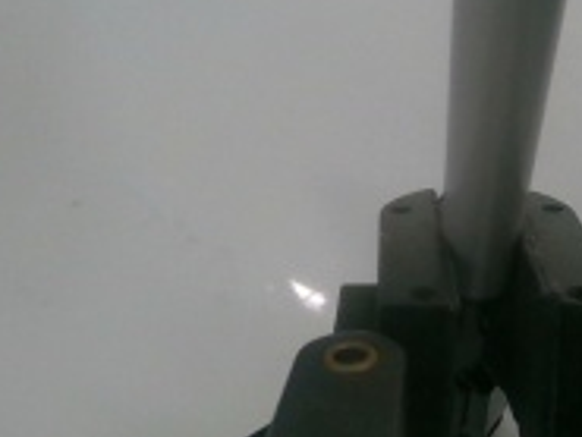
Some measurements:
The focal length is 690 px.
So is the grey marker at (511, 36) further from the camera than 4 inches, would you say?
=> No.
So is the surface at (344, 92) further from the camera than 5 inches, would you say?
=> Yes.
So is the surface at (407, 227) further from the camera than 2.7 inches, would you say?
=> Yes.
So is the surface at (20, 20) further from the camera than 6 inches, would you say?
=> Yes.
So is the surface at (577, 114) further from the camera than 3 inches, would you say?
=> Yes.
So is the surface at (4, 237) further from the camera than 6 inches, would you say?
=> Yes.
